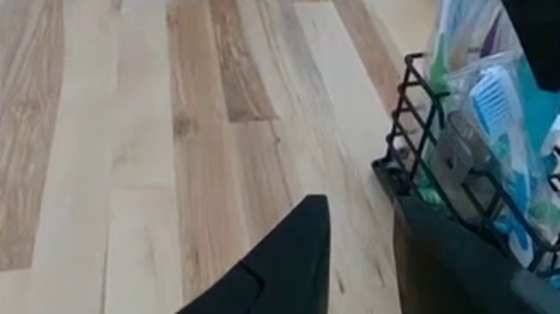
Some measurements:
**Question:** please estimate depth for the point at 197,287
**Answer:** 33.6 cm.

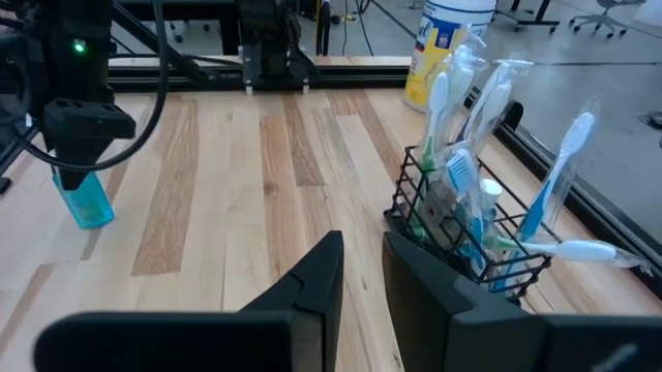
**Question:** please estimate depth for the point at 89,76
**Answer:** 28.6 cm.

